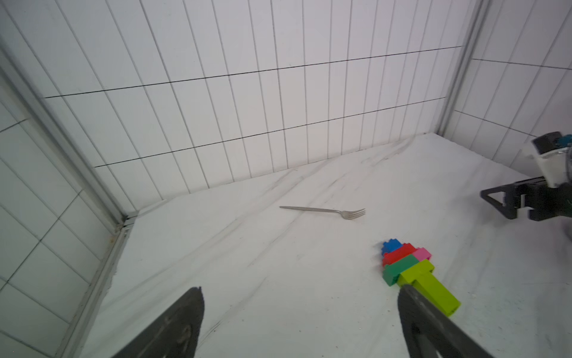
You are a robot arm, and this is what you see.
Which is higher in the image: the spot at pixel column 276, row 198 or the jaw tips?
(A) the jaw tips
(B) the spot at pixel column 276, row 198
B
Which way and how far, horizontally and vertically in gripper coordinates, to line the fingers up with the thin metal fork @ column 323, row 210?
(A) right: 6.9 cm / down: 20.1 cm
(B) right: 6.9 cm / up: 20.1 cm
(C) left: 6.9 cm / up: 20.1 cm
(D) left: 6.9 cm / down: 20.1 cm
A
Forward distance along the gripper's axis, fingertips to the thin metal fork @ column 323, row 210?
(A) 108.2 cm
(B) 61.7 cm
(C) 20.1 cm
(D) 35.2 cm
D
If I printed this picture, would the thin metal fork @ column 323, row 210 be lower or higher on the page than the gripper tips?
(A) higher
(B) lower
A
